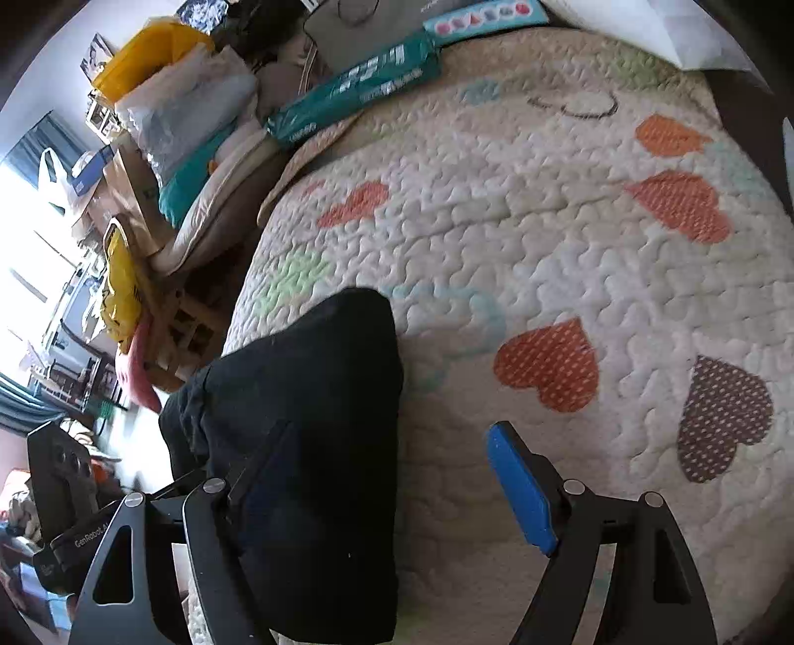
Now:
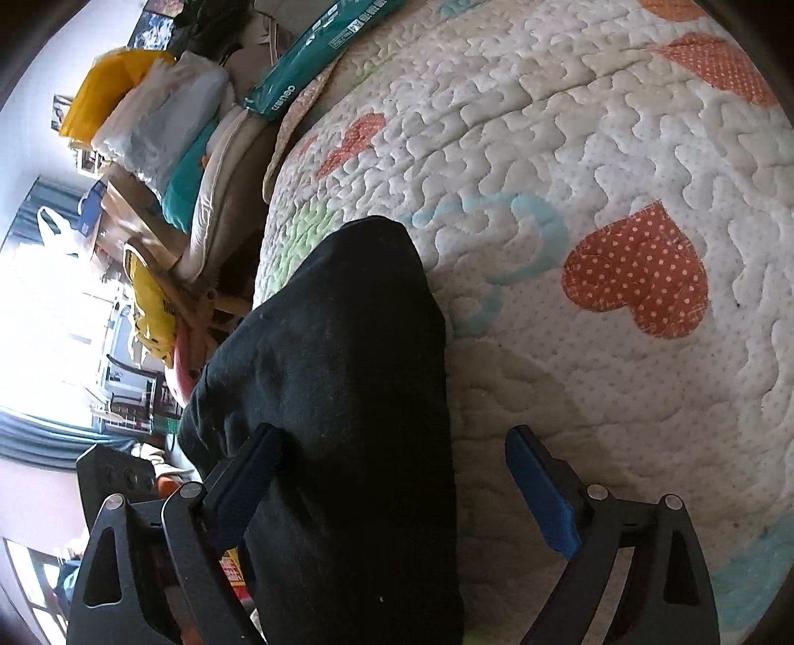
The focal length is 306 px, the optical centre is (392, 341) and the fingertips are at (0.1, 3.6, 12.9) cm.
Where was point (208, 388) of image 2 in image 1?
[205, 391]
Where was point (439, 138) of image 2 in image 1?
[429, 228]
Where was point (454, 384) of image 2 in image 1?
[404, 422]
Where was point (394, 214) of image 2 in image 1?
[380, 283]
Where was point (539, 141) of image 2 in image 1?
[505, 252]
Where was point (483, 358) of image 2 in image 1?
[428, 408]
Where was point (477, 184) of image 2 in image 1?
[449, 277]
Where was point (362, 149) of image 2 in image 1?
[363, 214]
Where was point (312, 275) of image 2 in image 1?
[318, 325]
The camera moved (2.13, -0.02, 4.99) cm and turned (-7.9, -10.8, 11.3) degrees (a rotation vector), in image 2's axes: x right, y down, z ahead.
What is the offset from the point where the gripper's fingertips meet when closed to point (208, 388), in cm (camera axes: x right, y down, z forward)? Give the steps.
Same point in image 1: (205, 391)
Lens distortion: significant, but it mostly cancels in the depth
With the camera's turn undone = (205, 391) rotated by (7.9, 10.8, -11.3) degrees = (287, 373)
Shift in x = 287 − 208 = 79 px
Pixels from centre = 287 − 392 = -105 px
Depth = (focal length × move right − pixels from centre × move ahead) ÷ shift = (306 × 2.13 − (-105) × 4.99) ÷ 79 = (651.78 − (-523.95)) ÷ 79 = 1175.73 ÷ 79 = 14.9 cm
Right of the camera ≈ -10.4 cm
Down from the camera ≈ 2.7 cm
From the fingertips = (right, down, depth) − fingertips = (-10.4, 2.7, 14.9) − (0.1, 3.6, 12.9) = (-10.5, -0.9, 2.0) cm
Would the fingertips close on that exact spot? no
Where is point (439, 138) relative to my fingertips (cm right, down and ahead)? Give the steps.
Same point in image 1: (429, 228)
Lens distortion: too large to triangulate
Depth ≈ 17.0 cm
Right of the camera ≈ 3.2 cm
Down from the camera ≈ -13.6 cm
From the fingertips = (right, down, depth) − fingertips = (3.2, -13.6, 17.0) − (0.1, 3.6, 12.9) = (3.1, -17.2, 4.1) cm
Would the fingertips close on that exact spot? no
